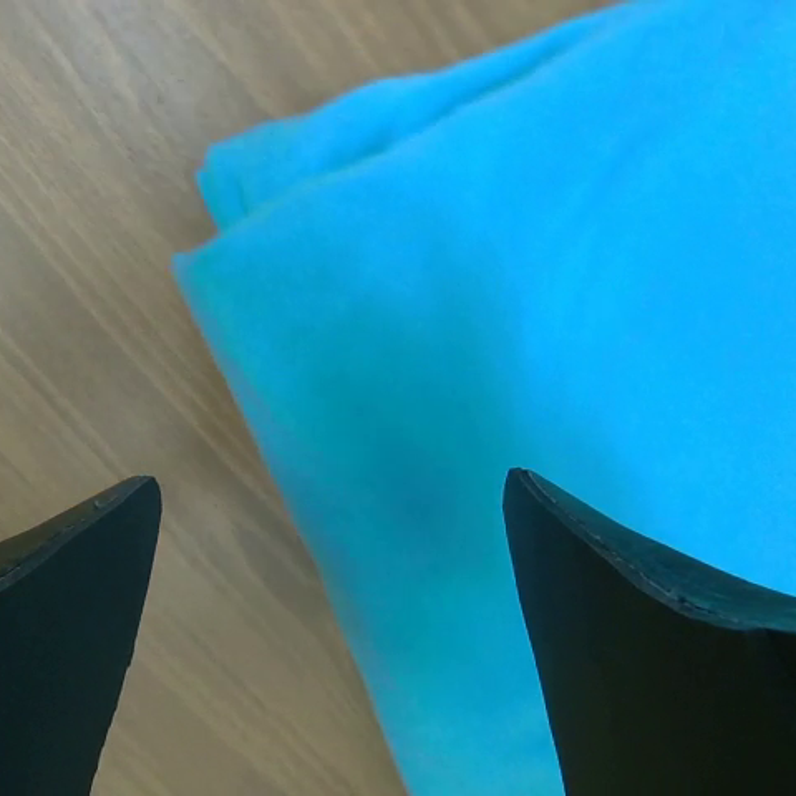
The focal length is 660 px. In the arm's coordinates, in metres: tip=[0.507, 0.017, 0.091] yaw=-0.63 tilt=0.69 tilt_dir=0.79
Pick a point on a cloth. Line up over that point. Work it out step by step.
Cloth: pixel (576, 256)
Spot straight below the gripper: (318, 443)
Error right in the picture ≈ 0.073 m
Error up in the picture ≈ 0.052 m
Picture right, in the arm's axes = (cos(yaw), sin(yaw)) = (cos(-0.63), sin(-0.63)) = (0.808, -0.589)
Picture up, in the arm's axes = (-sin(yaw), cos(yaw)) = (0.589, 0.808)
Move = error right × picture right + error up × picture up = 0.073 × (0.808, -0.589) + 0.052 × (0.589, 0.808) = (0.090, -0.001) m
Goal = tip + move = (0.507, 0.017) + (0.090, -0.001) = (0.597, 0.016) m
Length of the move = √(0.090² + (-0.001)²) = 0.090 m
Lined up already (within 0.02 m)? 0.090 ≥ 0.02, so no
